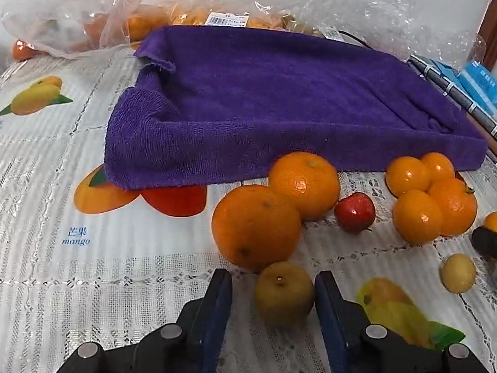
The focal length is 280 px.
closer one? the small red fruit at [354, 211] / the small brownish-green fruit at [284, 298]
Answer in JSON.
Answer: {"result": "small brownish-green fruit"}
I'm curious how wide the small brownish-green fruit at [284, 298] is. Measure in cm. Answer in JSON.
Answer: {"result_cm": 2.5}
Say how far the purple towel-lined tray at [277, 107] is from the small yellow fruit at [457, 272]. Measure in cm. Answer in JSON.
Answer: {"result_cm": 18.5}
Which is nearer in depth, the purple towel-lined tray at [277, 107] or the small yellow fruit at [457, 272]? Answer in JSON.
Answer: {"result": "small yellow fruit"}
